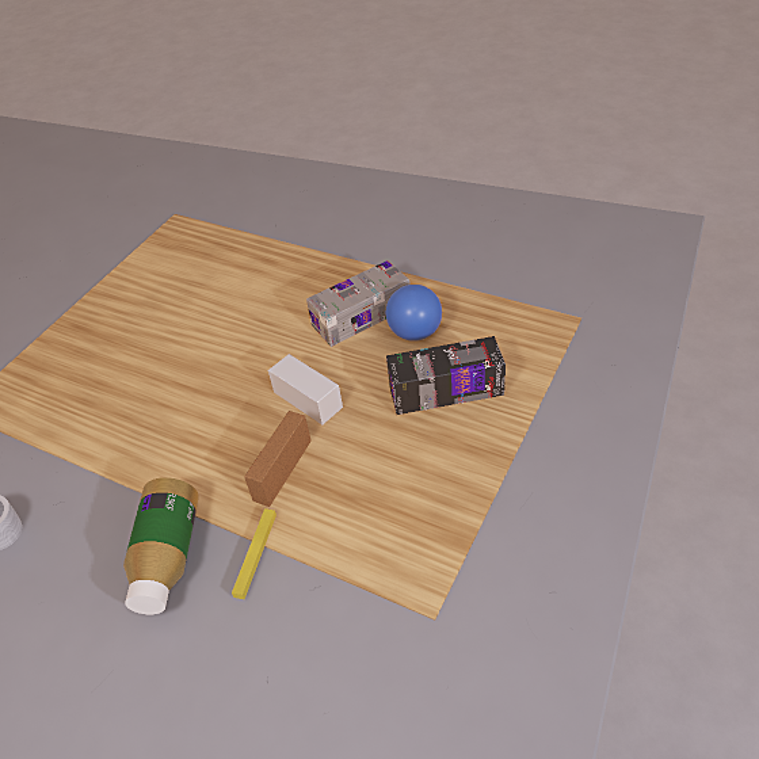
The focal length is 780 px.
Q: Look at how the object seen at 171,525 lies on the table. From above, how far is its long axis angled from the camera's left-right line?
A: about 90 degrees
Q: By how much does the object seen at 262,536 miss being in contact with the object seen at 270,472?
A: about 6 millimetres
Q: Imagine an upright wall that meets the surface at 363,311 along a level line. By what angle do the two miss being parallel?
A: about 1 degree
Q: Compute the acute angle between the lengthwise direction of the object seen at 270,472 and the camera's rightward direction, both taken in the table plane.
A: about 66 degrees
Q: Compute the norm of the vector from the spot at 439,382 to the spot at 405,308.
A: about 92 millimetres
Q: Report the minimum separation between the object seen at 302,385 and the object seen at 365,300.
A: about 52 millimetres
